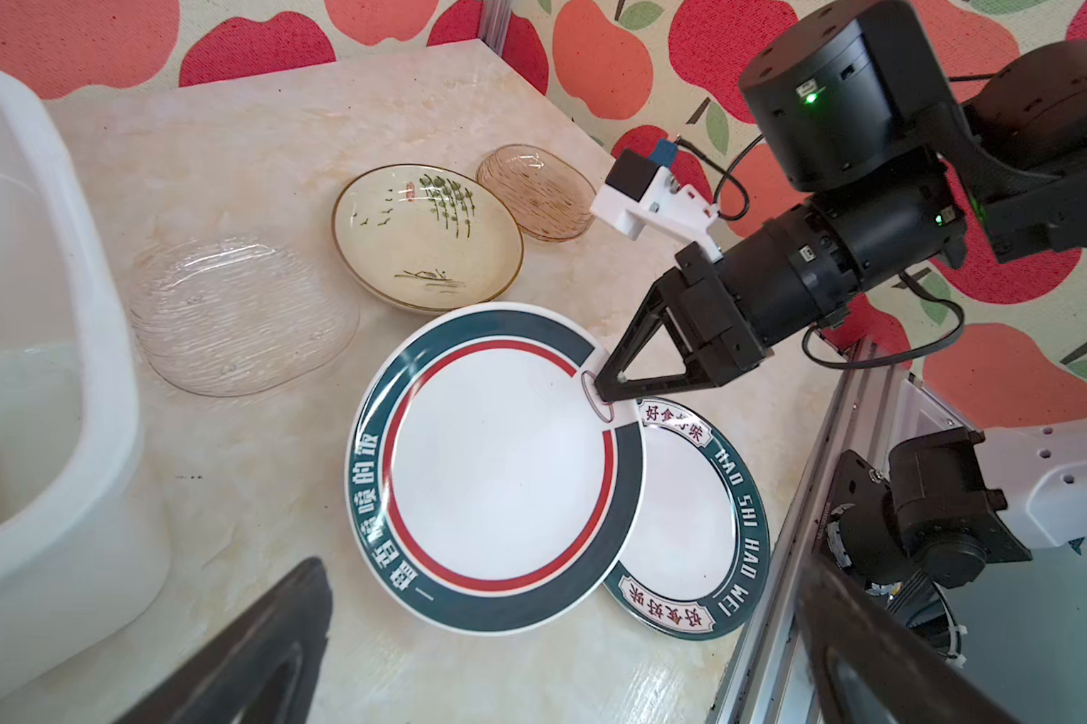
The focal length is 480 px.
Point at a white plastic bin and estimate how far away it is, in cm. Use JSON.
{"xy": [11, 355], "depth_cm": 30.1}
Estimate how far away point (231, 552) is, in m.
0.291
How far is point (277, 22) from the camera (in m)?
0.547
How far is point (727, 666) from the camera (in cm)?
35.3
